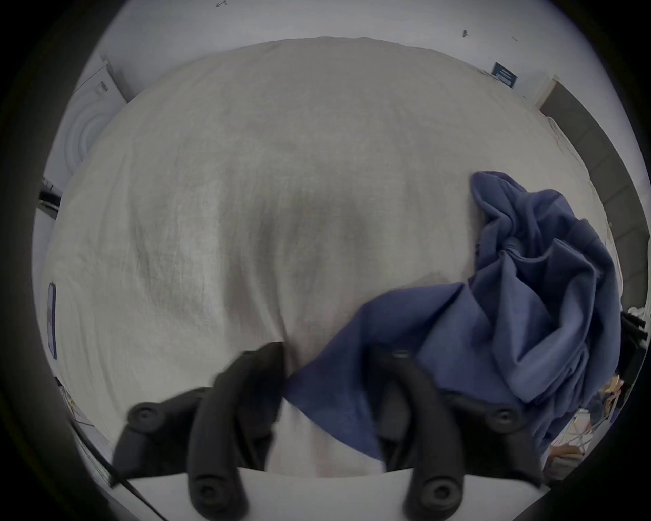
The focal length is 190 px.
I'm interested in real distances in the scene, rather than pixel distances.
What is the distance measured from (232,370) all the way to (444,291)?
119 mm

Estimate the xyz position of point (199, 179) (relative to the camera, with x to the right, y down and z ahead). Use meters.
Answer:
(-0.110, -0.071, 0.134)

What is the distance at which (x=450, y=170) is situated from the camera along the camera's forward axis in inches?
5.54

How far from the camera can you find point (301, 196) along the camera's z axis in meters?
0.128

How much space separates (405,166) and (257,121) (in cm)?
15.1

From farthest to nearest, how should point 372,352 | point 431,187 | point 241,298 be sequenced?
point 431,187, point 241,298, point 372,352

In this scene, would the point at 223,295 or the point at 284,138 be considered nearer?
the point at 223,295

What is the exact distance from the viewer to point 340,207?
0.415 ft

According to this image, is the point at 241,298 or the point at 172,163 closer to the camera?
the point at 241,298

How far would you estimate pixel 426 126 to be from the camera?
0.158 metres

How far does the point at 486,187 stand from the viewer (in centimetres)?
13.0

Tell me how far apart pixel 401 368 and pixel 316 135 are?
0.178m

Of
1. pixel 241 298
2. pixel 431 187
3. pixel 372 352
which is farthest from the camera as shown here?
pixel 431 187

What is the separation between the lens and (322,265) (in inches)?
4.57

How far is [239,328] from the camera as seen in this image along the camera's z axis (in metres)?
0.105

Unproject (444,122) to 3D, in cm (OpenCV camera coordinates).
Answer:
(14.4, -16.9, 16.4)

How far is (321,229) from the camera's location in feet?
0.400

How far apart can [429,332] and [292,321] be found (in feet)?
0.275

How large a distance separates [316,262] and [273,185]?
2.63 inches

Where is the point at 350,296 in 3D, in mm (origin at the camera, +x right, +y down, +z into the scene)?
(14, 21, 111)

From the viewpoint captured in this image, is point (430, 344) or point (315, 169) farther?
point (315, 169)

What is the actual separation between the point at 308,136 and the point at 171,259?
152mm

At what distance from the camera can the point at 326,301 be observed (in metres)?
0.110
